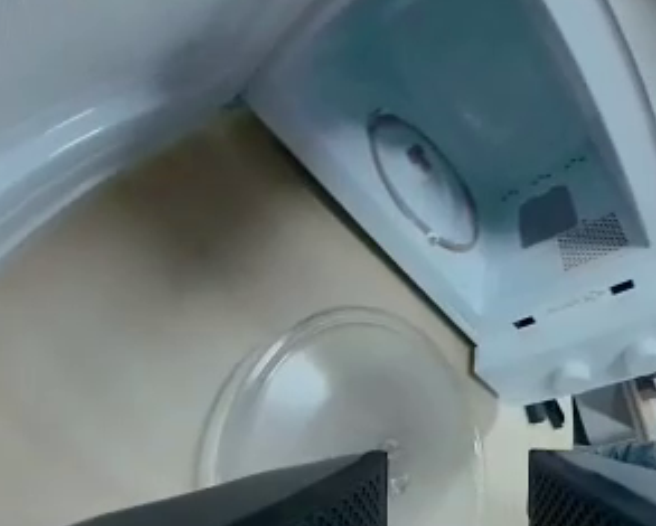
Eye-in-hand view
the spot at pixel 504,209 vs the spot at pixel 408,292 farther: The spot at pixel 504,209
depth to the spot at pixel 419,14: 374 millimetres
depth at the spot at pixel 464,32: 369 millimetres
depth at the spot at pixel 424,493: 241 millimetres
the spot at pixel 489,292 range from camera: 332 millimetres
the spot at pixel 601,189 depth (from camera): 292 millimetres
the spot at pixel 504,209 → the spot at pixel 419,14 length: 284 millimetres
